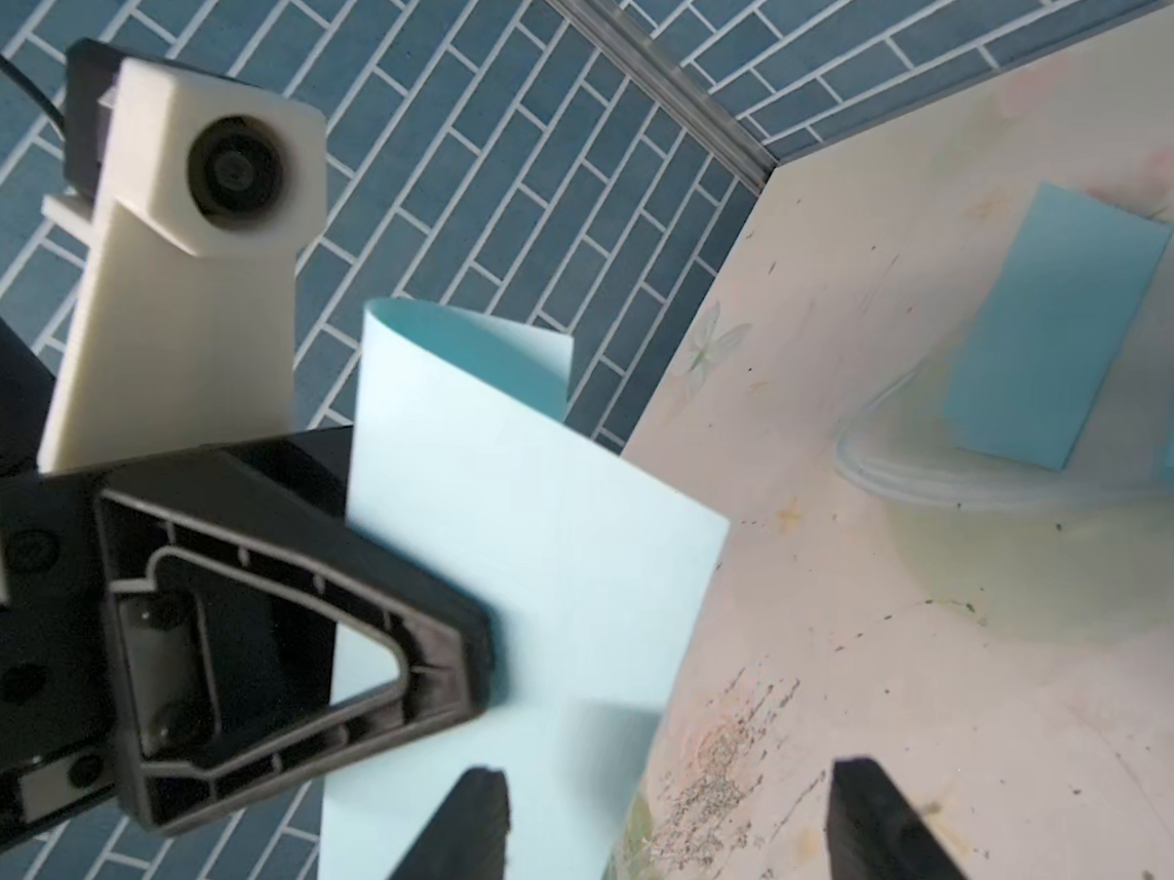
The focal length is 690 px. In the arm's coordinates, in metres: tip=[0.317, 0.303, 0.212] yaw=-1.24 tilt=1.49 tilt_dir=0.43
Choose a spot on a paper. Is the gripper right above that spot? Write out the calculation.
Paper: at (1047, 331)
Where the gripper would land: below the image
Error right in the image ~ 0.072 m
Error up in the image ~ 0.234 m
Image right, in the arm's axes = (cos(yaw), sin(yaw)) = (cos(-1.24), sin(-1.24)) = (0.325, -0.946)
Image up, in the arm's axes = (-sin(yaw), cos(yaw)) = (0.946, 0.325)
Move = error right * image right + error up * image up = 0.072 * (0.325, -0.946) + 0.234 * (0.946, 0.325) = (0.245, 0.008) m
New position = tip + move = (0.317, 0.303) + (0.245, 0.008) = (0.562, 0.311) m
Length of the move = sqrt(0.245**2 + 0.008**2) = 0.245 m
Lined up (within 0.02 m)? 0.245 >= 0.02, so no
